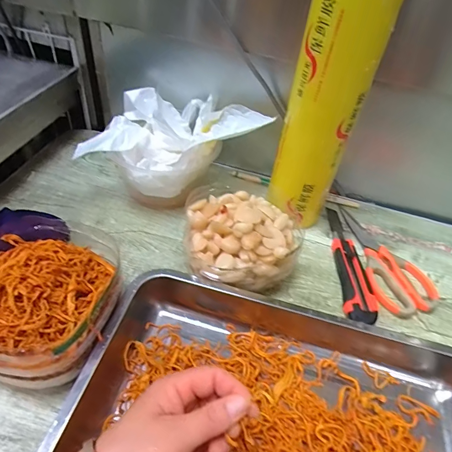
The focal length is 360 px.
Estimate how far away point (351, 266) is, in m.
0.499
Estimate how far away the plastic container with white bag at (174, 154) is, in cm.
53.6
